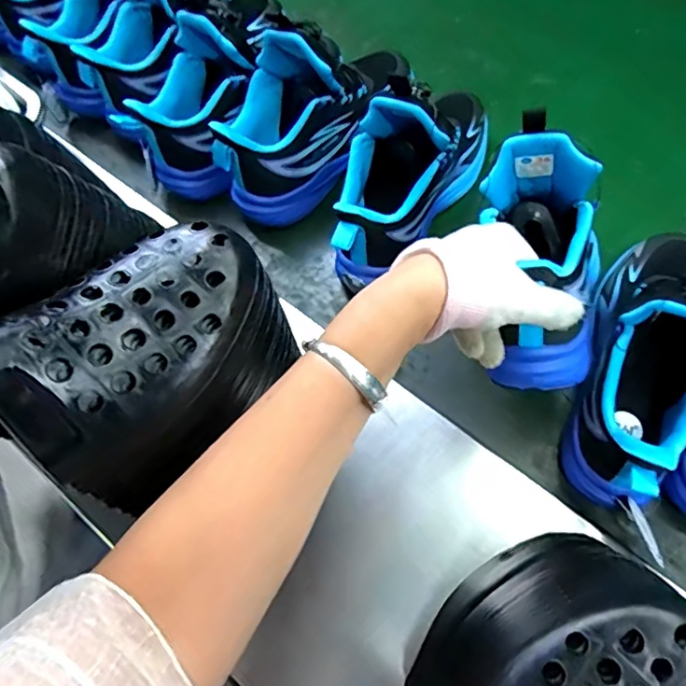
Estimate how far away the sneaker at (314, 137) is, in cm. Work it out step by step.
Opposite edges: (382, 50), (263, 226)
Real span across the view ≈ 20.9 cm
Span in the image = sqrt((382 - 263)^2 + (226 - 50)^2) = 212 px
Focal length ≈ 550 px
Distance from the camera = focal length * real span / span in the image = 550 * 20.9 / 212 = 54.2 cm
